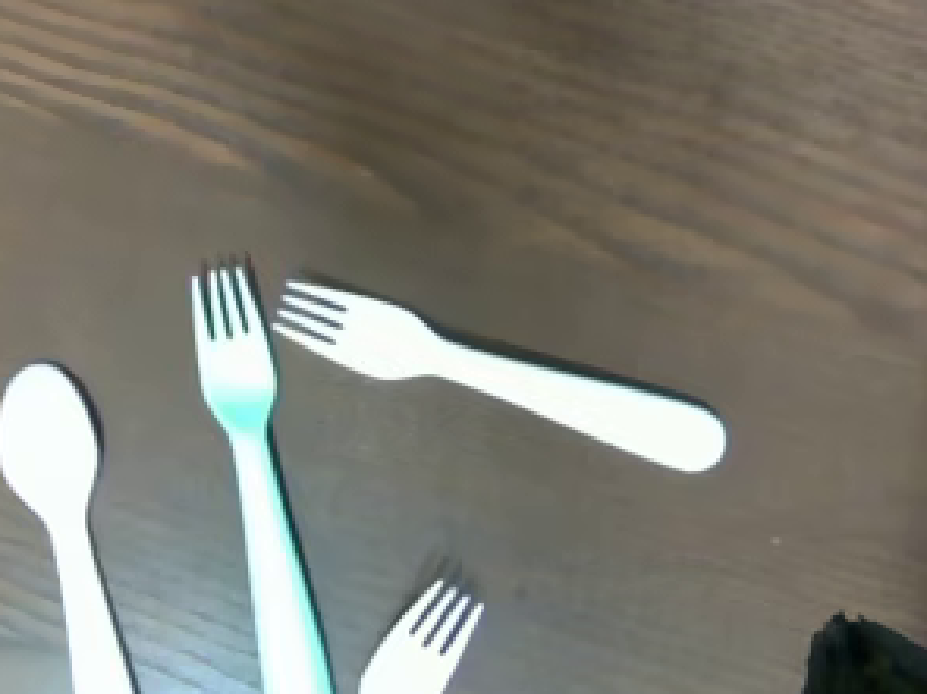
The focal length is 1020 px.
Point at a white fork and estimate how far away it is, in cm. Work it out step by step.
Pixel: (344, 325)
Endpoints: (280, 306), (721, 453)
Size in the image = sqrt((721 - 280)**2 + (453 - 306)**2) = 465 px
Real size ~ 16.2 cm
Depth = focal length * real size / size in the image = 1020 * 16.2 / 465 = 35.5 cm
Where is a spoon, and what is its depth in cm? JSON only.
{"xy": [48, 450], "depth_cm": 35.7}
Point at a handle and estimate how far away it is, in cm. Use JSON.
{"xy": [287, 617], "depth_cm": 34.5}
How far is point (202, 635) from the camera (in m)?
0.350
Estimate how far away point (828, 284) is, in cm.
36.5
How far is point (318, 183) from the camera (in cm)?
37.2
